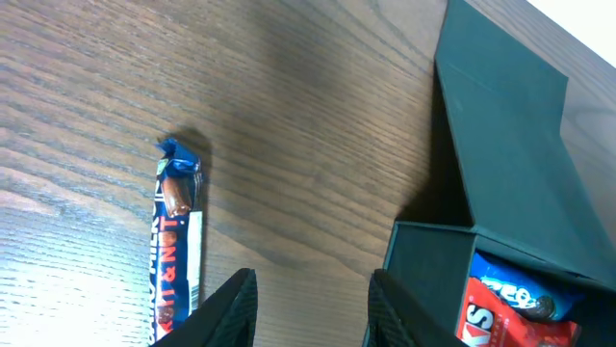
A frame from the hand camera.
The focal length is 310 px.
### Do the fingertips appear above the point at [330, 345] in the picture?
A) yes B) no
A

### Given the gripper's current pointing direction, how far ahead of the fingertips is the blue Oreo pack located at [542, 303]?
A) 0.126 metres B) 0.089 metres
A

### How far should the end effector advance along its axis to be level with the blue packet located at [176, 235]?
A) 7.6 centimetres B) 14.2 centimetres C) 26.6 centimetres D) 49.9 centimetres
A

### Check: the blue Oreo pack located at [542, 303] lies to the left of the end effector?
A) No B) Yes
A

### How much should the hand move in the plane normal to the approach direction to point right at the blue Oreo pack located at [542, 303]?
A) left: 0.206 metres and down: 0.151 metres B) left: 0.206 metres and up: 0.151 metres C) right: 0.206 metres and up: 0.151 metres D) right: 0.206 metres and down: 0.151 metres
D

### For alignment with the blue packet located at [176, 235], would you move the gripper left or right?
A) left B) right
A

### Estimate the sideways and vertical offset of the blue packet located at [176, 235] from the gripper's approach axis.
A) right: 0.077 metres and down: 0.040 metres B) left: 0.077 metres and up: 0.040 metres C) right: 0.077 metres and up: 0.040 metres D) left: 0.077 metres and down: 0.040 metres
D

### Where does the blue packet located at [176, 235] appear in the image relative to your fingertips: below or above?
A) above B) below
A

